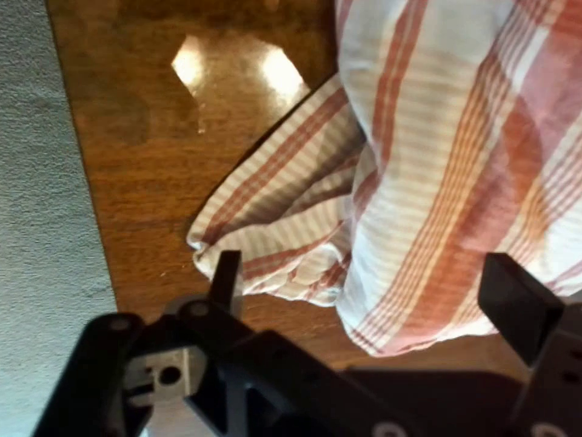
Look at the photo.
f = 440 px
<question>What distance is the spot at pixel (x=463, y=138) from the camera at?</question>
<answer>7.4 inches</answer>
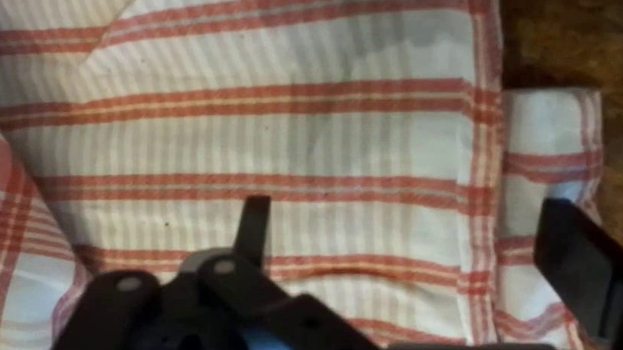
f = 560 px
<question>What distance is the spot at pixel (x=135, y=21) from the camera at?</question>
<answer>6.9 inches</answer>
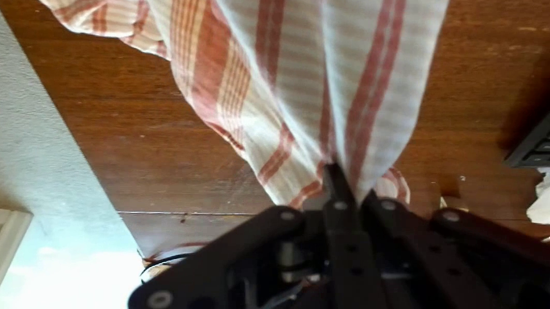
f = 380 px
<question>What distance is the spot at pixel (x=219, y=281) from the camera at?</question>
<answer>3.6 inches</answer>
